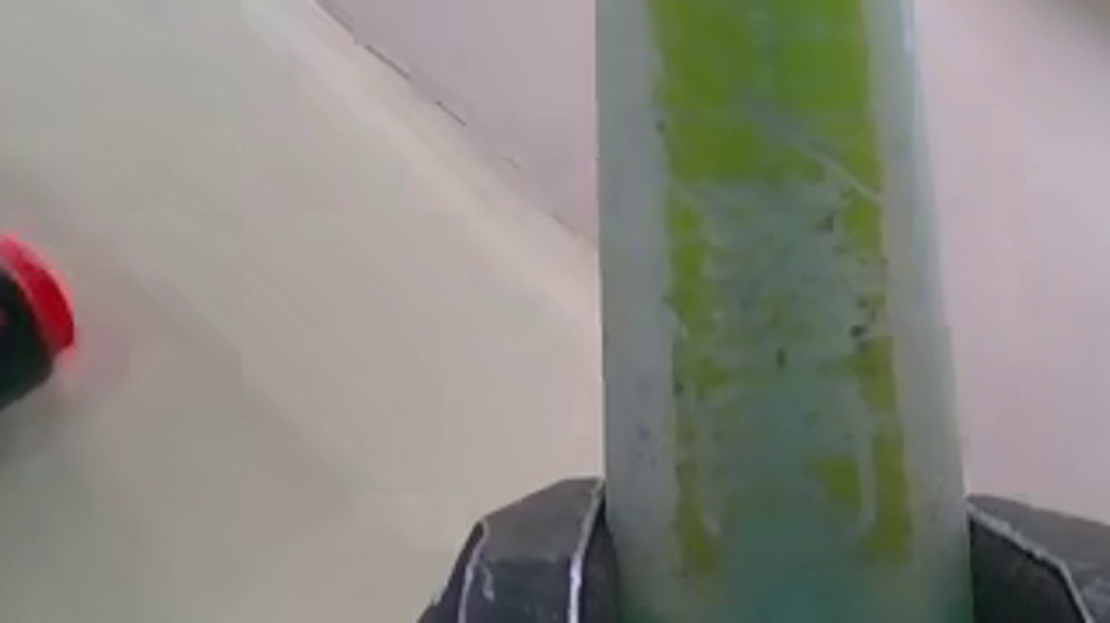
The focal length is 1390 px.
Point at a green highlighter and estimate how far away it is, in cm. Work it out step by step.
Position in the image: (768, 386)
Endpoints: (608, 491), (962, 483)
Apparent span = sqrt((962 - 608)^2 + (491 - 483)^2) = 354 px
Actual span ≈ 2.3 cm
Depth = focal length * actual span / apparent span = 1390 * 2.3 / 354 = 9.0 cm
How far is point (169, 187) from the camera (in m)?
0.192
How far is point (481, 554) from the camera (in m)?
0.084
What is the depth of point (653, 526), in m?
0.087
